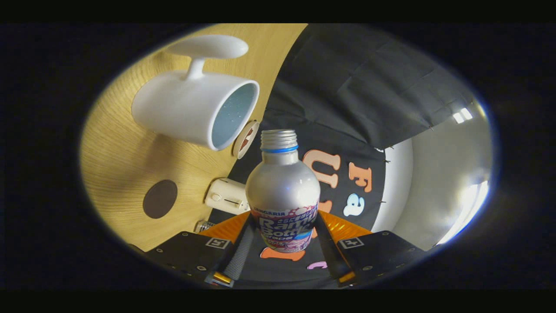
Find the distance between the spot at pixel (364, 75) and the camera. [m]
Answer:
Around 0.467 meters.
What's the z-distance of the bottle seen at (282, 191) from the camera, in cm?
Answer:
Around 9.8 centimeters.
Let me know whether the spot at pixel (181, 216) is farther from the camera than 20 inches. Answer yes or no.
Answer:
No.
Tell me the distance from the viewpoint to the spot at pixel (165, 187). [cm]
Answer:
Around 16.8 centimeters.
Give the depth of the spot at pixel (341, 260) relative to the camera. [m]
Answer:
Around 0.061 meters.
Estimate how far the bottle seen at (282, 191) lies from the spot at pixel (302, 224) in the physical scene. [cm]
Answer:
Around 4.5 centimeters.
